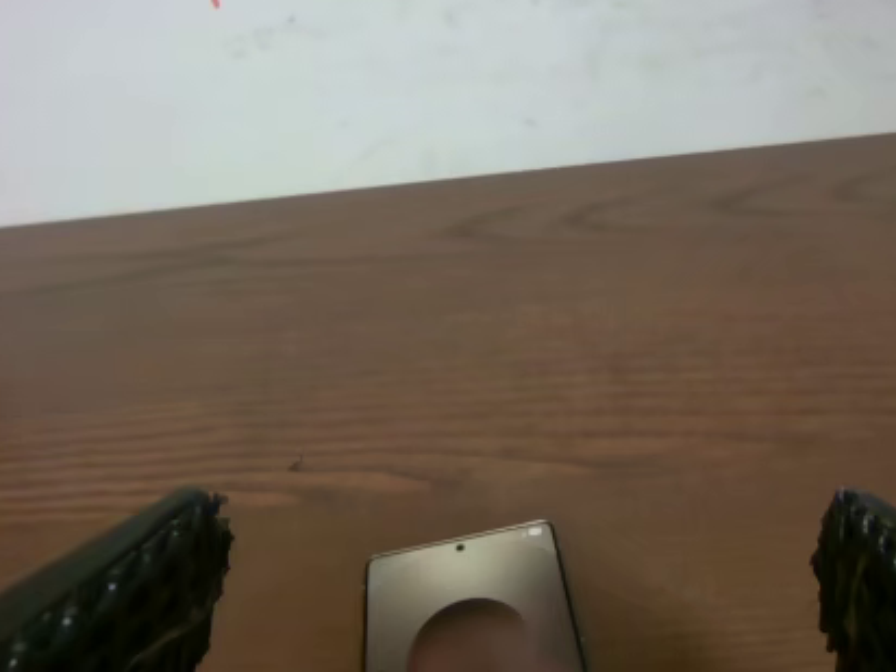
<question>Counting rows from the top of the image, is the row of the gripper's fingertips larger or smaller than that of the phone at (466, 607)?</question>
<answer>smaller</answer>
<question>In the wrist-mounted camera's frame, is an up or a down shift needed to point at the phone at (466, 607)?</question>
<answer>down</answer>
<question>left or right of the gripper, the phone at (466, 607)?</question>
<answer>left</answer>
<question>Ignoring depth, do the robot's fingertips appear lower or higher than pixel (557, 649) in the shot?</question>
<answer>higher</answer>
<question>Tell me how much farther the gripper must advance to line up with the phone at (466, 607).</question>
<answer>roughly 4.2 inches</answer>
